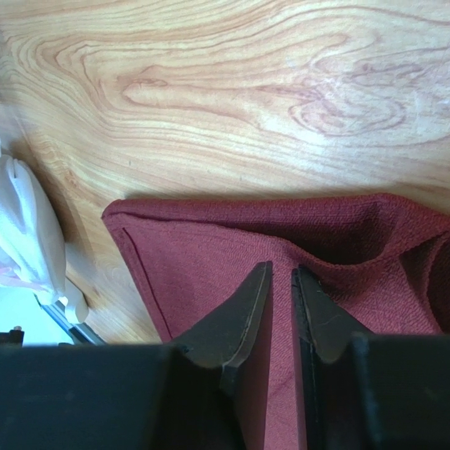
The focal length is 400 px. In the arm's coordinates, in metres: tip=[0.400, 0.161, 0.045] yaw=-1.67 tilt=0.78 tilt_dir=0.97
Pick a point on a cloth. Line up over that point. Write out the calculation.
Cloth: pixel (390, 254)
Going straight down, the gripper lands at: (322, 240)
Offset right in the image ≈ 0.035 m
Offset up in the image ≈ 0.015 m (measured in the arm's xy plane; from this camera angle, the point appears below the landing spot)
Image right, in the arm's axes = (cos(yaw), sin(yaw)) = (cos(-1.67), sin(-1.67)) = (-0.099, -0.995)
Image up, in the arm's axes = (-sin(yaw), cos(yaw)) = (0.995, -0.099)
Move = offset right × image right + offset up × image up = 0.035 × (-0.099, -0.995) + 0.015 × (0.995, -0.099) = (0.011, -0.036) m
Target = tip + move = (0.400, 0.161) + (0.011, -0.036) = (0.411, 0.125) m
Length of the move = √(0.011² + (-0.036)²) = 0.038 m
Lined up before the move (within 0.02 m)? 0.038 ≥ 0.02, so no
